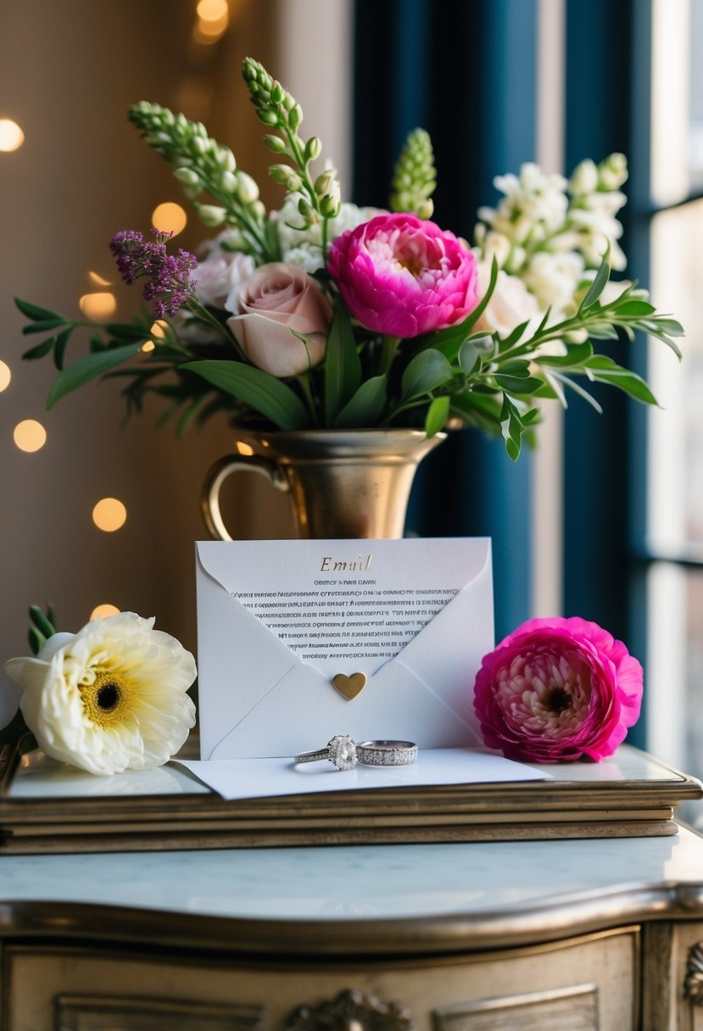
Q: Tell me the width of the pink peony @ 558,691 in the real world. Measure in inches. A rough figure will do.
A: 3 inches
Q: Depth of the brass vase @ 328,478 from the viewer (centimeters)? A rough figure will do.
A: 89 centimeters
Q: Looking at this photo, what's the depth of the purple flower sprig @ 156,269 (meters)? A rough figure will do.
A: 0.83 meters
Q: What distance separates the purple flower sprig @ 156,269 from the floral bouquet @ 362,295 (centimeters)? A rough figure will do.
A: 11 centimeters
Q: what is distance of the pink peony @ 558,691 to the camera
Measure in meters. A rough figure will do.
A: 0.83 meters
